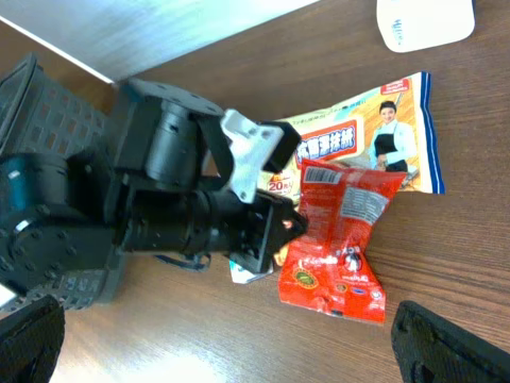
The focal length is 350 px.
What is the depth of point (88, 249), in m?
0.214
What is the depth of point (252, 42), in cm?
63.3
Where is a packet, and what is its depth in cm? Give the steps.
Position in the image: (329, 285)
Edges: (329, 314), (350, 168)
Apparent span = sqrt((350 - 329)^2 + (314 - 168)^2) = 148 px
True span ≈ 15.5 cm
Depth = focal length * true span / apparent span = 350 * 15.5 / 148 = 36.7 cm
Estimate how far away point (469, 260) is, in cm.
30.7
